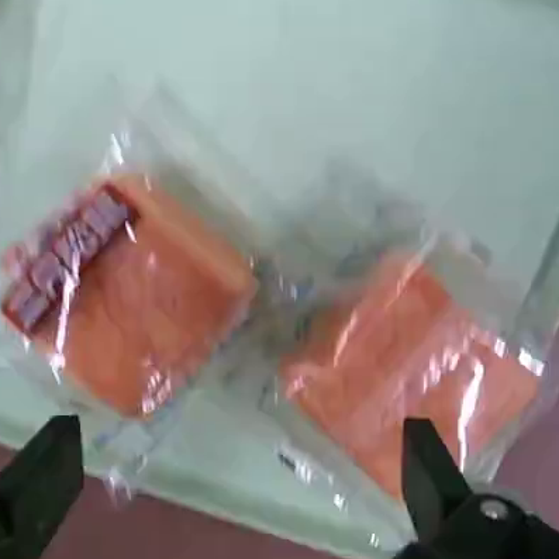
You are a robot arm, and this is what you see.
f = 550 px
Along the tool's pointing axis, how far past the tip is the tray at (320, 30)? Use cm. approximately 9 centimetres
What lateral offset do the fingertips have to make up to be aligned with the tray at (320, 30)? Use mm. right by 26 millimetres
